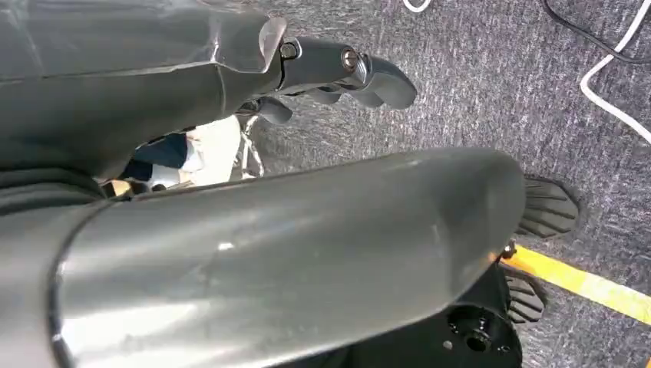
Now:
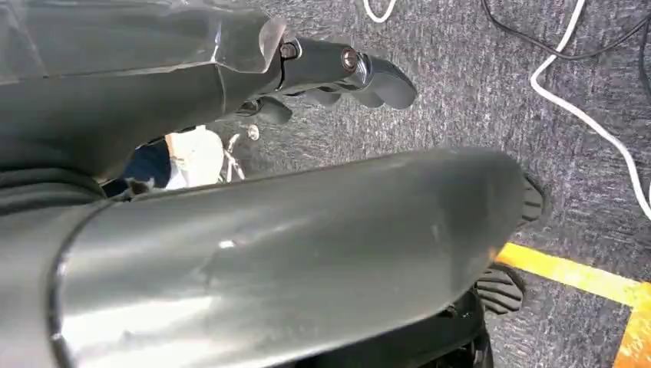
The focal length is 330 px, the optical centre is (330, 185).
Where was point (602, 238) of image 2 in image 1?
[639, 258]
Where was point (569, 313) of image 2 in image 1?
[592, 329]
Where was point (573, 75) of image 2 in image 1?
[630, 80]
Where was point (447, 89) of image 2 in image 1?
[482, 85]
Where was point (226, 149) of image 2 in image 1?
[243, 130]
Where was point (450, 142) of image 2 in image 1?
[480, 142]
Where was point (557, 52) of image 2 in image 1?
[616, 52]
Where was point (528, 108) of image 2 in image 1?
[572, 113]
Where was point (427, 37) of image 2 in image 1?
[467, 28]
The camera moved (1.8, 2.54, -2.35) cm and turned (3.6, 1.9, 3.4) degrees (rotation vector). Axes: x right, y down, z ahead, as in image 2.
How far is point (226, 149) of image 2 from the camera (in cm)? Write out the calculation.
In image 1: (243, 130)
Lens distortion: small
Without the rotation = (243, 130) rotated by (-3.6, -1.9, -3.4) degrees = (229, 156)
Disparity in y = 156 - 149 = 7 px, too small to triangulate
Depth ≈ 109.0 cm
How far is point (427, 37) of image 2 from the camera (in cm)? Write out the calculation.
In image 1: (467, 28)
Lens distortion: small
Without the rotation = (467, 28) rotated by (-3.6, -1.9, -3.4) degrees = (442, 47)
Disparity in x = 442 - 427 = 15 px
Pixels from centre = 442 - 330 = 112 px
Depth = (focal length × move right - pixels from centre × move ahead) / disparity = (330 × 1.8 - 112 × (-2.35)) / 15 = (594 - (-263.2)) / 15 = 857.2 / 15 = 57.1 cm
